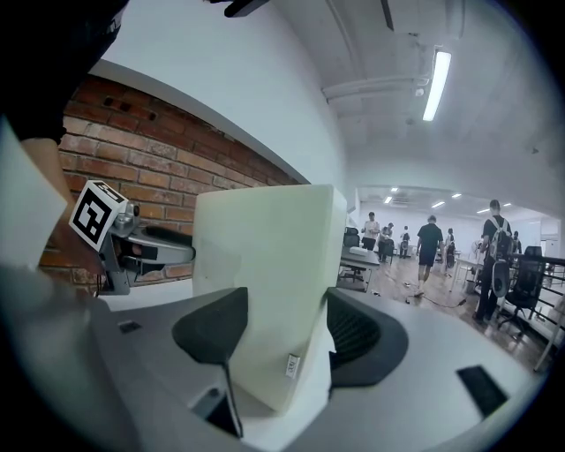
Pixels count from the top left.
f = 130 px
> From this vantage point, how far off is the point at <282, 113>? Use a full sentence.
From the lens, the point at <282, 113> is about 69.9 cm away.
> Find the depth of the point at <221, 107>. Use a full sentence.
The depth of the point at <221, 107> is 39.4 cm.
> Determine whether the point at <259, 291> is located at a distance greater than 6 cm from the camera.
Yes.
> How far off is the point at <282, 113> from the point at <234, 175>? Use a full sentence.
The point at <234, 175> and the point at <282, 113> are 50.4 cm apart.
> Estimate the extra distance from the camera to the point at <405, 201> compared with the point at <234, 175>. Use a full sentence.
The point at <405, 201> is more remote from the camera than the point at <234, 175> by 324.4 cm.
